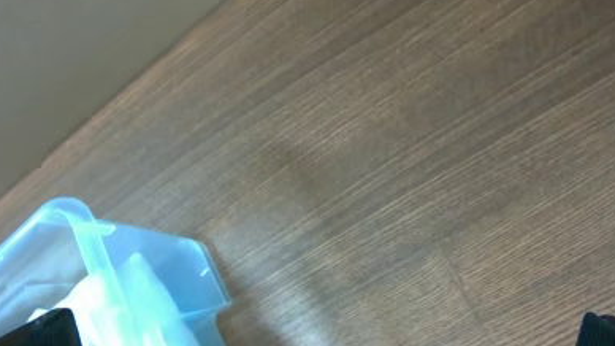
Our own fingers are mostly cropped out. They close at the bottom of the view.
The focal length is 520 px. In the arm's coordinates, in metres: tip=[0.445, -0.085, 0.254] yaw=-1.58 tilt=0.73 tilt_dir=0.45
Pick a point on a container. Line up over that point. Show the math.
Container: pixel (132, 276)
Spot straight below the gripper: (492, 281)
Offset right in the picture ≈ -0.199 m
Offset up in the picture ≈ 0.001 m
Picture right, in the arm's axes = (cos(yaw), sin(yaw)) = (cos(-1.58), sin(-1.58)) = (-0.009, -1.000)
Picture up, in the arm's axes = (-sin(yaw), cos(yaw)) = (1.000, -0.009)
Move = offset right · picture right + offset up · picture up = -0.199 · (-0.009, -1.000) + 0.001 · (1.000, -0.009) = (0.003, 0.199) m
New position = tip + move = (0.445, -0.085) + (0.003, 0.199) = (0.448, 0.114) m
Distance to move = √(0.003² + 0.199²) = 0.199 m
Lined up before the move (within 0.02 m)? 0.199 ≥ 0.02, so no
